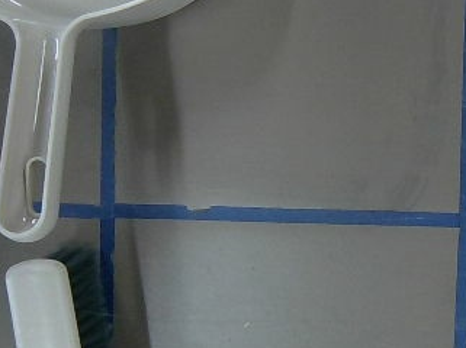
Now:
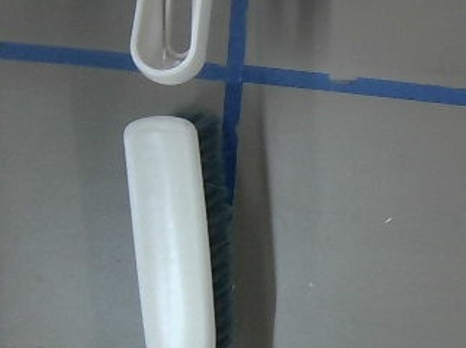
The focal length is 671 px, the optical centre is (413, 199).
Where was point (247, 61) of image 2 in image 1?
[117, 200]
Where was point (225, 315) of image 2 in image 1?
out of view
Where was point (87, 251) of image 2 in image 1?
out of view
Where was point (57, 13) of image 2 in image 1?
out of view
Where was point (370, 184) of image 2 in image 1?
[229, 295]
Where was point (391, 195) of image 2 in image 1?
[247, 303]
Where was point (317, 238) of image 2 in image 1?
[187, 345]
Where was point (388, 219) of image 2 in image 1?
[247, 324]
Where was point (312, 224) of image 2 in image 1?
[183, 333]
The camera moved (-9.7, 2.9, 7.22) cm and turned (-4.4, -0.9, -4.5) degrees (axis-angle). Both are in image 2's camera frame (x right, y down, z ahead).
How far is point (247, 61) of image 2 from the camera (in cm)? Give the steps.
In image 1: (117, 200)
Lens distortion: small
Without the rotation = (117, 200) rotated by (4.4, 0.9, 4.5) degrees = (131, 126)
Disparity in x = 131 − 247 = -116 px
Pixels from centre = 131 − 413 = -282 px
Depth = (focal length × move right − pixels from centre × move ahead) / disparity = (671 × (-9.7) − (-282) × 7.22) / (-116) = (-6508.7 − (-2036.04)) / (-116) = -4472.66 / (-116) = 38.6 cm
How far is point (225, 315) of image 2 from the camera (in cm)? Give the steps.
In image 1: out of view, so can't triangulate
Depth by eye ≈ 39.7 cm
